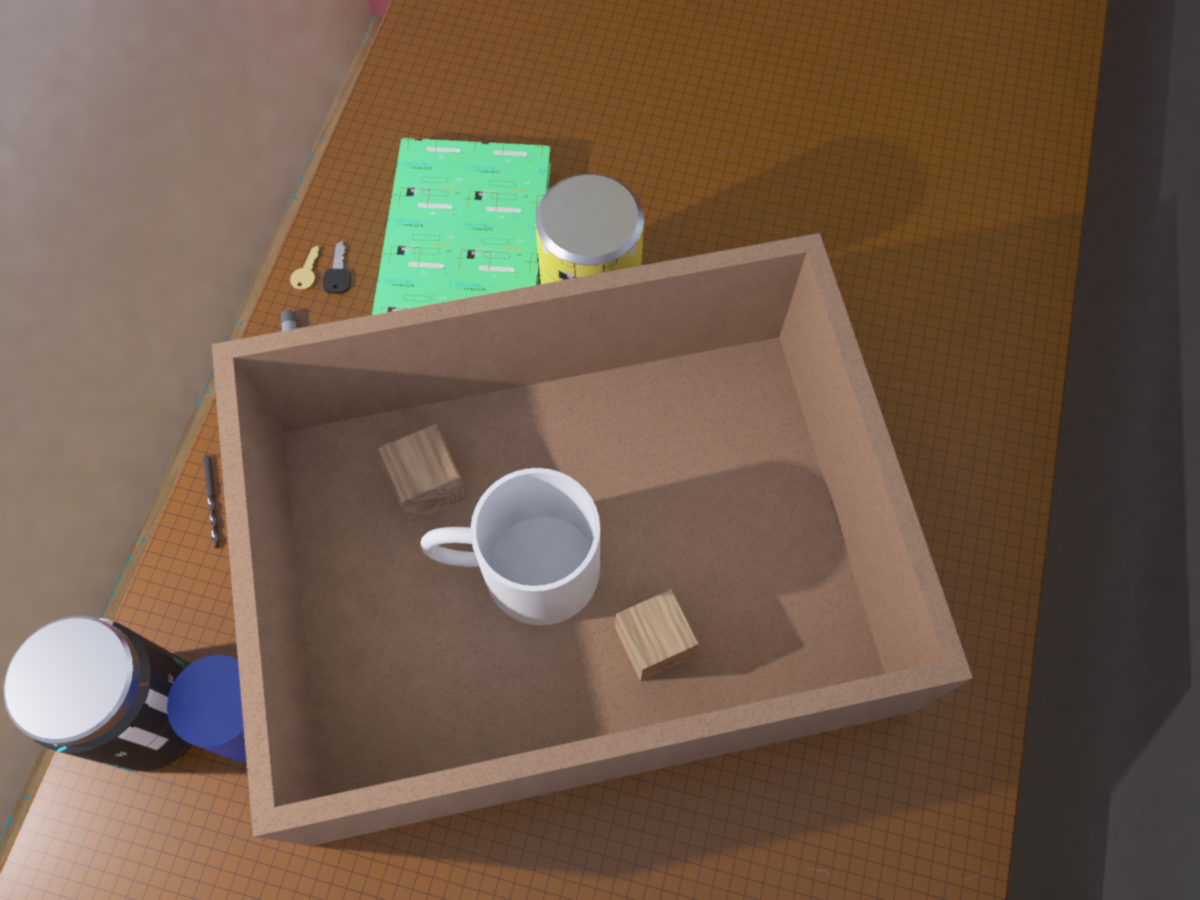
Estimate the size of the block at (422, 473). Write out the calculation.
True size: about 5.6 cm
Edge pixels: (406, 436), (438, 509)
Size in the image = sqrt((438 - 406)^2 + (509 - 436)^2) = 80 px
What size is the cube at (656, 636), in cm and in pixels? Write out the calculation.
True size: about 4.5 cm
Edge pixels: (641, 602), (671, 666)
Size in the image = sqrt((671 - 641)^2 + (666 - 602)^2) = 71 px
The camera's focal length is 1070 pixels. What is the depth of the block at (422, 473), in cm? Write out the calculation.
Distance from the camera = focal length * true size / size in the image = 1070 * 5.6 / 80 = 74.9 cm
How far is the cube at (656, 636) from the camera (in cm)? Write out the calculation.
Distance from the camera = focal length * true size / size in the image = 1070 * 4.5 / 71 = 67.8 cm
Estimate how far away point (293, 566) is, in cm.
73.1
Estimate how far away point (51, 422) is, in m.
1.177
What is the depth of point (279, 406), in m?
0.748
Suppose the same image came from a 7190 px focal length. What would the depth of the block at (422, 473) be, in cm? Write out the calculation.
Distance from the camera = focal length * true size / size in the image = 7190 * 5.6 / 80 = 503.3 cm
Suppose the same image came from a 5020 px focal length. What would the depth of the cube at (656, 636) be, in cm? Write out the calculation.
Distance from the camera = focal length * true size / size in the image = 5020 * 4.5 / 71 = 318.2 cm
